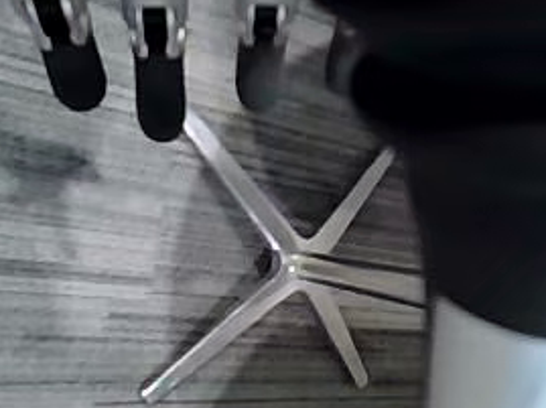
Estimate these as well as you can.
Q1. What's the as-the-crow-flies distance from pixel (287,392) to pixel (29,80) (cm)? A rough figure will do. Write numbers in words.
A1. forty-eight centimetres

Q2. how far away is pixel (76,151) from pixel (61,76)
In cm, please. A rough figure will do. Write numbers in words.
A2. forty-six centimetres

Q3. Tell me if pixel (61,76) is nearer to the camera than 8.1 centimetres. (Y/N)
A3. N

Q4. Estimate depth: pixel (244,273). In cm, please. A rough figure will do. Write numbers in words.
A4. seventy-two centimetres

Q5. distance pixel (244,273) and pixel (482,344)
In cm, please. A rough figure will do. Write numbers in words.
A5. sixty-six centimetres

